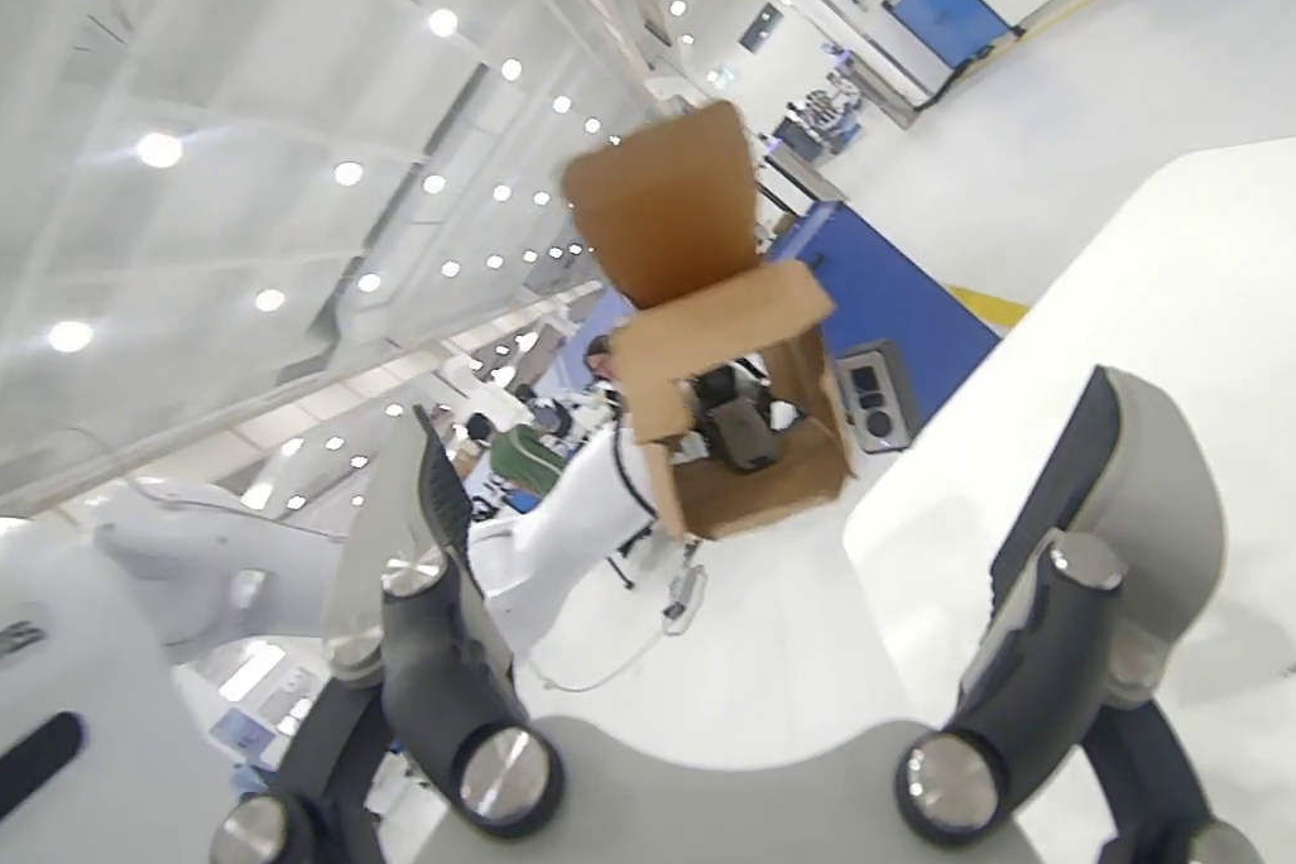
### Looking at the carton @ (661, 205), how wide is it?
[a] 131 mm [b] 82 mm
b

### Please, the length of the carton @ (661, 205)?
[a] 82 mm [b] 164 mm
b

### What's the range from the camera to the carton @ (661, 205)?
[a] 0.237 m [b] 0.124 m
a

